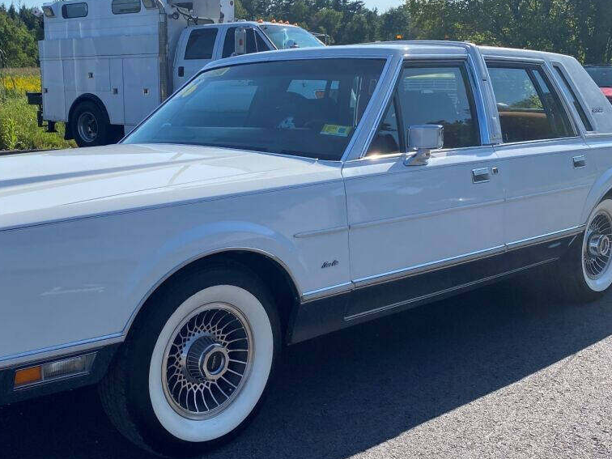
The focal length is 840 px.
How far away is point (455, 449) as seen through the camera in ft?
12.0

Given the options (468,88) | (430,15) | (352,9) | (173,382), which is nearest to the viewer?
(173,382)

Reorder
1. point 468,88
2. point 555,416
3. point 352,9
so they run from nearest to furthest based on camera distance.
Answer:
point 555,416 → point 468,88 → point 352,9

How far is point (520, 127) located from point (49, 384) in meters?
3.43

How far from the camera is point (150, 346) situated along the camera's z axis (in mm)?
3176

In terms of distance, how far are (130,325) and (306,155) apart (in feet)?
4.68

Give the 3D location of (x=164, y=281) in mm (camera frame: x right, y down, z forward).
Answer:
(-551, 202, 3225)

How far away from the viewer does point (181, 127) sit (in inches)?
187

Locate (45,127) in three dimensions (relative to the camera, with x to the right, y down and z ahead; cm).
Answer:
(-562, -221, 1762)

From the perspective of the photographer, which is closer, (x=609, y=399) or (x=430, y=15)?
(x=609, y=399)

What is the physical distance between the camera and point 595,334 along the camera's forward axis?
17.4 feet

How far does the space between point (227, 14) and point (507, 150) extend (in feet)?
38.3

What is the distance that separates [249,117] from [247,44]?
933cm

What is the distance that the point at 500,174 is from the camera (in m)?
4.82

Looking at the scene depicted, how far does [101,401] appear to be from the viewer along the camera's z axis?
3.32 meters

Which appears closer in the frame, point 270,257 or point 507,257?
point 270,257

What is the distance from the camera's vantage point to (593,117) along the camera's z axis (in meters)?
5.84

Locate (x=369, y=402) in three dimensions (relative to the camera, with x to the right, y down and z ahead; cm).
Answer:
(31, 85, 416)

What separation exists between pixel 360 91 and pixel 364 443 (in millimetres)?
1766

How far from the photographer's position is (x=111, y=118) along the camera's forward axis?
50.9 feet

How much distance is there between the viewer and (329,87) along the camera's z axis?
4425 mm

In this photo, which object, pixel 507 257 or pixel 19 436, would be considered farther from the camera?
pixel 507 257

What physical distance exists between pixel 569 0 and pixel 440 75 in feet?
78.5
